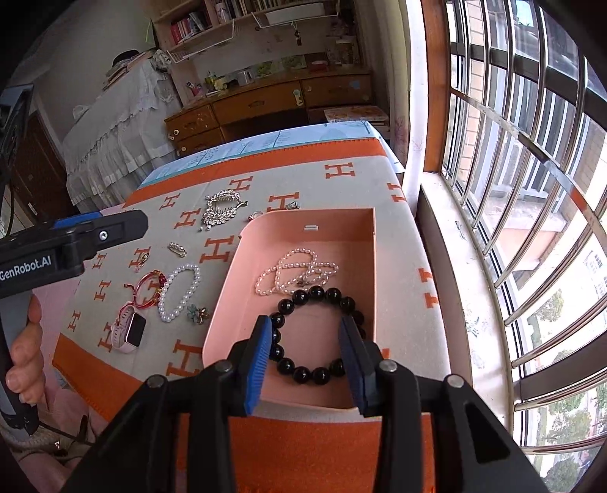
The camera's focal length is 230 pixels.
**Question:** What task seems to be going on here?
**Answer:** Sorting jewelry into a box

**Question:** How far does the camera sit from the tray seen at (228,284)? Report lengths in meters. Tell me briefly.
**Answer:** 0.200 m, roughly.

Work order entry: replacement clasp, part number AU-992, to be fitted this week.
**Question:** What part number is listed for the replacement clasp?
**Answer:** AU-992

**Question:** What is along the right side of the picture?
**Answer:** A window with metal bars

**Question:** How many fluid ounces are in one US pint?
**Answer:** There are 16 US fluid ounces in one US pint.

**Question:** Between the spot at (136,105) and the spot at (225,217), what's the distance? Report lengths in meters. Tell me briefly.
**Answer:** The distance is about 1.442 m.

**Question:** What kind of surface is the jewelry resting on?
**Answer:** It is on a table covered with a light cloth that has orange borders and an orange H-like pattern.

